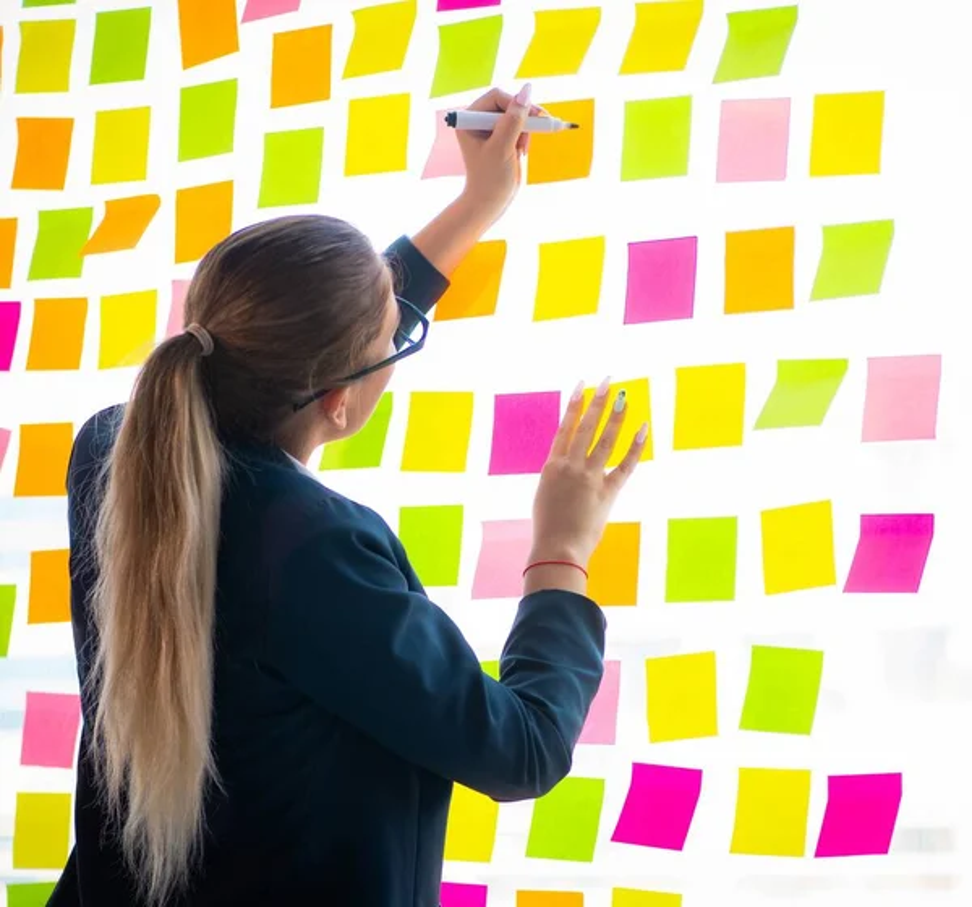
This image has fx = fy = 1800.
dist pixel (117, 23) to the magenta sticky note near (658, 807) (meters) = 0.99
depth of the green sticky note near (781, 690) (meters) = 1.62
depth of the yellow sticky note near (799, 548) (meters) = 1.62
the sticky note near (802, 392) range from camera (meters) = 1.63
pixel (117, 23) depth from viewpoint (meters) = 1.91
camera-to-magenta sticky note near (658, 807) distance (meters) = 1.64
